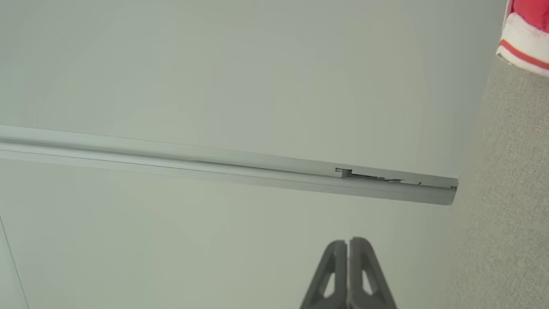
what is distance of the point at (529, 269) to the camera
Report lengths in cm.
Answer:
20.4
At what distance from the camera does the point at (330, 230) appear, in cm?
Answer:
79.3
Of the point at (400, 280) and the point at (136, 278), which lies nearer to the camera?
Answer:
point at (400, 280)
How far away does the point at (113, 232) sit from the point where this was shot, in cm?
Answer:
89.9
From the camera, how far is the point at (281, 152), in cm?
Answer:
76.8
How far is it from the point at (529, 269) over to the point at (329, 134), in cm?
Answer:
54.7
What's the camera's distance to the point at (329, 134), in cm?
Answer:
73.5
